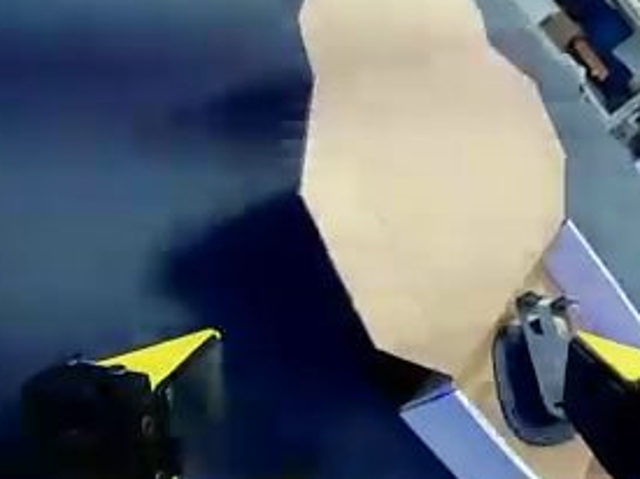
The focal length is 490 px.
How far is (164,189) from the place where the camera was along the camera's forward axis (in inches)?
8.39

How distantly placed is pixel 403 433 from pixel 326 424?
4.1cm

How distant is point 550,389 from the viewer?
25.2 centimetres

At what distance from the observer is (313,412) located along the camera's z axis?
20.1 centimetres

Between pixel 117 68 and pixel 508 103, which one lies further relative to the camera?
pixel 508 103

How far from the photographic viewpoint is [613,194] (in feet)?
1.69

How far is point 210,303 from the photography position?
7.92 inches

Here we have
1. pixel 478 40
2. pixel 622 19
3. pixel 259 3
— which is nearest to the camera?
pixel 478 40

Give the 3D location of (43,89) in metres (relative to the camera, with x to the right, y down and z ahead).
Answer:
(-0.132, -0.063, 0.196)

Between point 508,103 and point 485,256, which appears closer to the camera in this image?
point 485,256

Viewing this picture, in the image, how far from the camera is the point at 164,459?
0.283ft

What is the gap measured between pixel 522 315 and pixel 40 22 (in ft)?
1.04

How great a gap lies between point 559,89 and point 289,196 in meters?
0.52

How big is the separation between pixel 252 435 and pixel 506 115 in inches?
9.25

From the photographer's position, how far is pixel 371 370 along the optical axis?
0.740 ft

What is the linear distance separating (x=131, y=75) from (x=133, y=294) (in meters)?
0.11

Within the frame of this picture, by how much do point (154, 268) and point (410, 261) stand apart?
0.10 meters

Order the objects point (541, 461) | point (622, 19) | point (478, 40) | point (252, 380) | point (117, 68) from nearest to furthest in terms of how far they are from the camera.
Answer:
point (252, 380) → point (117, 68) → point (541, 461) → point (478, 40) → point (622, 19)

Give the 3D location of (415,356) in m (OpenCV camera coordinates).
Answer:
(0.034, 0.044, 0.178)

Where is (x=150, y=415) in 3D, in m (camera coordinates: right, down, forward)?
(-0.032, 0.033, 0.084)

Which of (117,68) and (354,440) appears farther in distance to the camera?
(117,68)

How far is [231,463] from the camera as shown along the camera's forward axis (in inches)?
6.79

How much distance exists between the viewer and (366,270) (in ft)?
0.56
